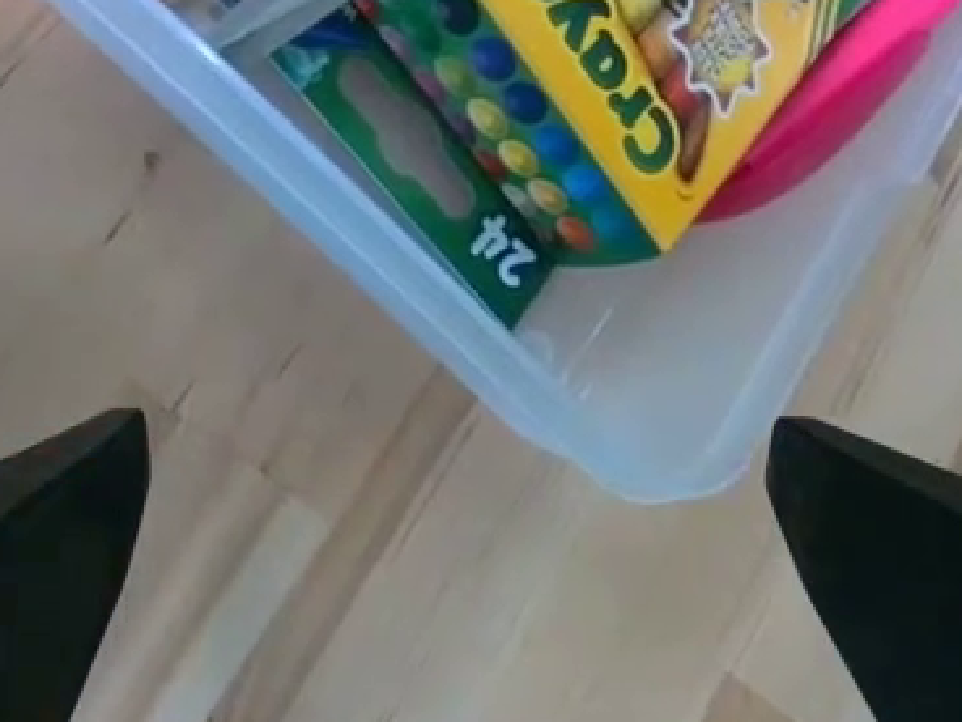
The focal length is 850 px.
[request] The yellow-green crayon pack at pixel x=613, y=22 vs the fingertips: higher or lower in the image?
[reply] The yellow-green crayon pack at pixel x=613, y=22 is higher in the image.
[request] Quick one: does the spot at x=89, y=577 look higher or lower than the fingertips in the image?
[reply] In the image, the spot at x=89, y=577 appears lower than the fingertips.
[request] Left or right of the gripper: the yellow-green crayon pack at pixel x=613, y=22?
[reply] Looks like right.
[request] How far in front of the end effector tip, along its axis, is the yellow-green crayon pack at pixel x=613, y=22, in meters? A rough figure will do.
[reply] Around 0.03 m to go.
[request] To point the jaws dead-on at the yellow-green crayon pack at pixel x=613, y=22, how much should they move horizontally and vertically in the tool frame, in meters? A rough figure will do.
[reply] You'd move 0.02 m right and 0.05 m up.
